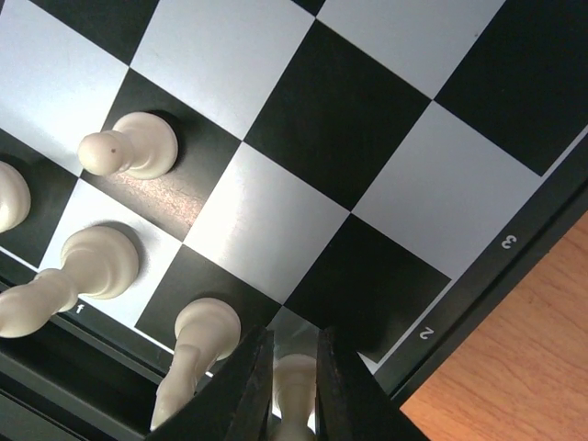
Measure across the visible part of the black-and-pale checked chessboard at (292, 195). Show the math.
Real size: about 13.5 cm
Edges: (32, 195), (569, 195)
Size in the image = 569 - 32 = 537 px
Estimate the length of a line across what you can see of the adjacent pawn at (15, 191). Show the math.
Real size: about 1.5 cm
Edges: (15, 169), (15, 226)
Size in the image = 226 - 169 = 57 px
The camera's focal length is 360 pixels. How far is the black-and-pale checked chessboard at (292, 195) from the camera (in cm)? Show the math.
Depth = focal length * real size / size in the image = 360 * 13.5 / 537 = 9.1 cm
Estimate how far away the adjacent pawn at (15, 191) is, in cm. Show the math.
Depth = focal length * real size / size in the image = 360 * 1.5 / 57 = 9.5 cm
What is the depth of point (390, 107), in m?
0.081
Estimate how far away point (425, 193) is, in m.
0.086
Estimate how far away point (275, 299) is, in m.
0.097
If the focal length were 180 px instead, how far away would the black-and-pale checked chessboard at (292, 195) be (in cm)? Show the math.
Depth = focal length * real size / size in the image = 180 * 13.5 / 537 = 4.5 cm
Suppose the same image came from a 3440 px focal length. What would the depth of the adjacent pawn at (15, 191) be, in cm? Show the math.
Depth = focal length * real size / size in the image = 3440 * 1.5 / 57 = 90.5 cm
